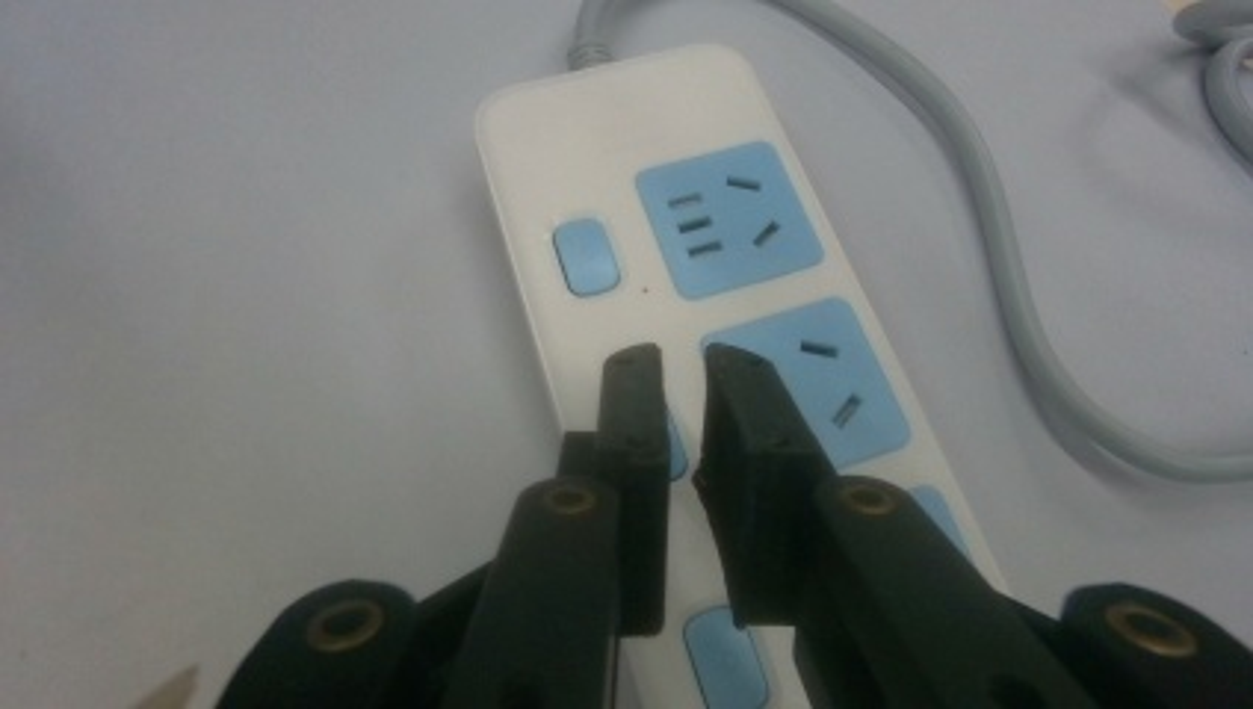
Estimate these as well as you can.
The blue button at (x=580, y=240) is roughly 10 millimeters across.
